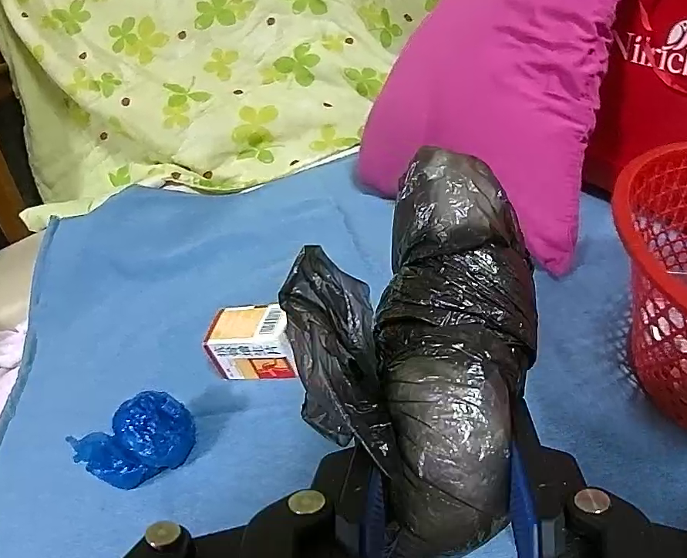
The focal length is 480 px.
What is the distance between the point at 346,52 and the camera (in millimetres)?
925

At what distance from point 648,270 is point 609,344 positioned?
0.15 metres

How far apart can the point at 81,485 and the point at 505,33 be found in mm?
606

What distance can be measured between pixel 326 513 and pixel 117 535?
0.35 metres

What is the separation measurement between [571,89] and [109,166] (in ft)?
3.21

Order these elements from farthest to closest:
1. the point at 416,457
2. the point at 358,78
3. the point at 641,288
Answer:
the point at 358,78
the point at 641,288
the point at 416,457

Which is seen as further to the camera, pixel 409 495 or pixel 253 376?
pixel 253 376

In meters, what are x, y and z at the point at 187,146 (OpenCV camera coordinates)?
(-0.316, -0.259, 0.881)

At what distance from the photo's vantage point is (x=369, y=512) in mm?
81

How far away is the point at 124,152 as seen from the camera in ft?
3.17

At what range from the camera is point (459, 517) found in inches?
3.72

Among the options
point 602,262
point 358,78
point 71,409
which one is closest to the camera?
point 602,262

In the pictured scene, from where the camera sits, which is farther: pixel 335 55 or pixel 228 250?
pixel 335 55

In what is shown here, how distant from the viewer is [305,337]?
11.3 centimetres

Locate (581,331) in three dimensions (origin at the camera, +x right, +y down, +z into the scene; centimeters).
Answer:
(19.6, 4.4, 35.5)

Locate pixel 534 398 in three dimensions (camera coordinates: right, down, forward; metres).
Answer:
(0.137, 0.088, 0.317)

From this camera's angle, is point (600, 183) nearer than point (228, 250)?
Yes

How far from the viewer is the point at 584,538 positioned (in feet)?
0.21

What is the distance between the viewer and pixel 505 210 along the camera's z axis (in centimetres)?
13.5

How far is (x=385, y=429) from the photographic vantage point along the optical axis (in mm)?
100

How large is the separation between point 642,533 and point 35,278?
83.5 cm

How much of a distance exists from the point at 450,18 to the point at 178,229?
19.25 inches

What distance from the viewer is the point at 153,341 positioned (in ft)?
1.71
